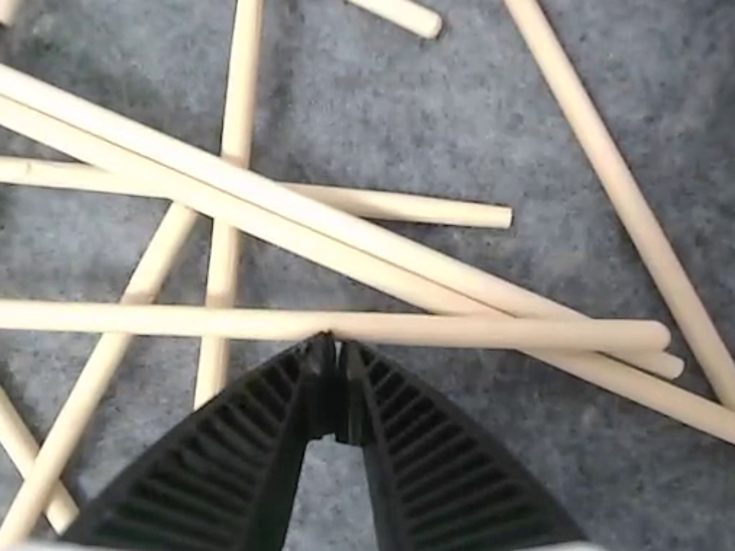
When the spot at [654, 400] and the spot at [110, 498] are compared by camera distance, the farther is the spot at [654, 400].
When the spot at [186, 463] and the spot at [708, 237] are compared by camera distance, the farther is the spot at [708, 237].
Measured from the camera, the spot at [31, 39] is fifteen centimetres away.
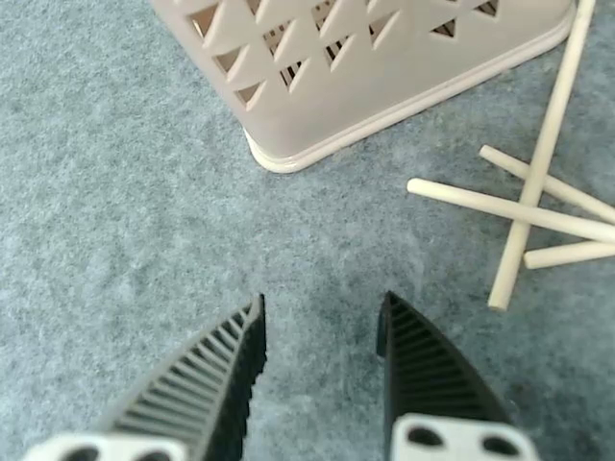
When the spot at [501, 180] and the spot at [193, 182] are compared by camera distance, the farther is the spot at [193, 182].
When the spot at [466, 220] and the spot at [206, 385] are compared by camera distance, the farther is the spot at [466, 220].
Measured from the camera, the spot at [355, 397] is fourteen centimetres away.
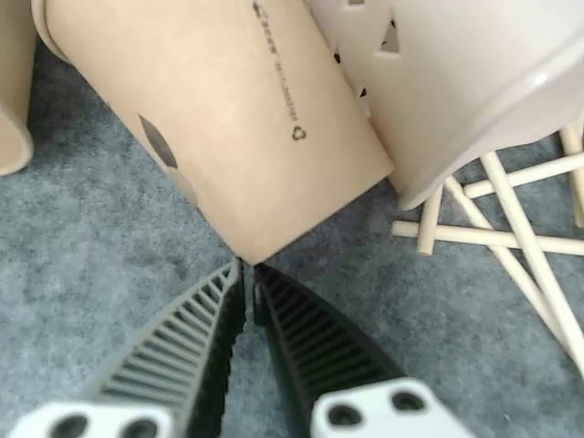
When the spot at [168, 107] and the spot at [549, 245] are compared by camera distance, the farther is the spot at [549, 245].
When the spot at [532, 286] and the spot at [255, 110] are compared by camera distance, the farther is the spot at [532, 286].
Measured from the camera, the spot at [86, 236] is fourteen centimetres away.
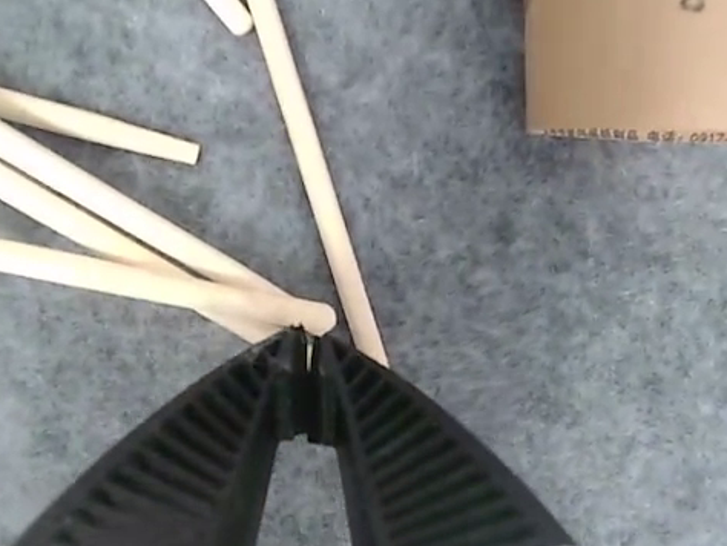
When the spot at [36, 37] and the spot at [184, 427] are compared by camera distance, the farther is the spot at [36, 37].
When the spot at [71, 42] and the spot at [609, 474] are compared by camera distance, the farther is the spot at [609, 474].
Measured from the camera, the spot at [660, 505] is eighteen centimetres away.
